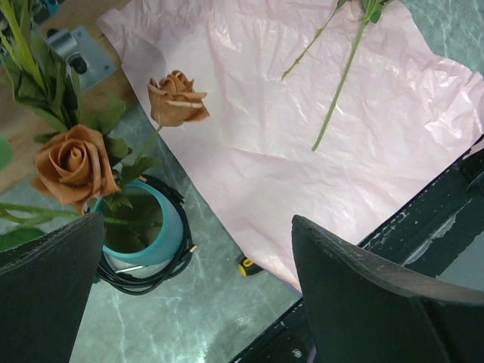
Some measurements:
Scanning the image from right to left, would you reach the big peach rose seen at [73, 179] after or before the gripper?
after

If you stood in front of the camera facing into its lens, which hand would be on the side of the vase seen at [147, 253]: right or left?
right

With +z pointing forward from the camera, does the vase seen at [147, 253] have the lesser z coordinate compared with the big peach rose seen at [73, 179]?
no

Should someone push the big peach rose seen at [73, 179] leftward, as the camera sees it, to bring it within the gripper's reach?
no

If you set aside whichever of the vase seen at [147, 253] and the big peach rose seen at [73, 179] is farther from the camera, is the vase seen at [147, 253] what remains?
no

